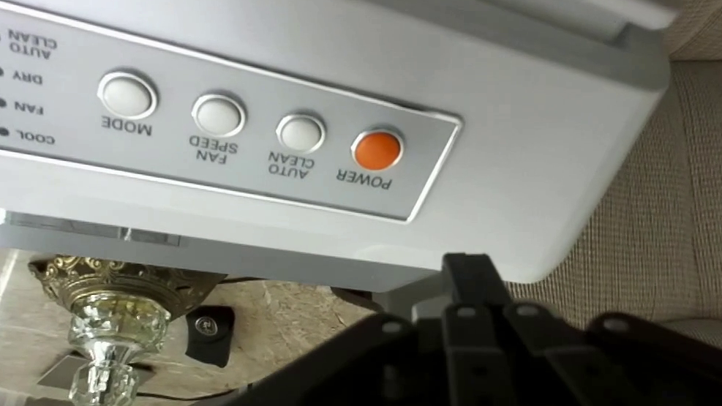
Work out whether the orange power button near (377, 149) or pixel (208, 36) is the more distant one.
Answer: The more distant is the orange power button near (377, 149).
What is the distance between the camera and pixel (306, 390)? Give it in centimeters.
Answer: It's about 9.8 cm away.
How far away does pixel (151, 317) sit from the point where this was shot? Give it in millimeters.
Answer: Pixel (151, 317) sits about 646 mm away.
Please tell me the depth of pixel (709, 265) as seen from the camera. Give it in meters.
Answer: Pixel (709, 265) sits about 0.592 m away.
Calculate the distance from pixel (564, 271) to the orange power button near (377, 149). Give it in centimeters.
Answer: Close to 44.7 cm.
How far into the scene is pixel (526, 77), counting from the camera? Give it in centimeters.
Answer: The depth is 17.1 cm.
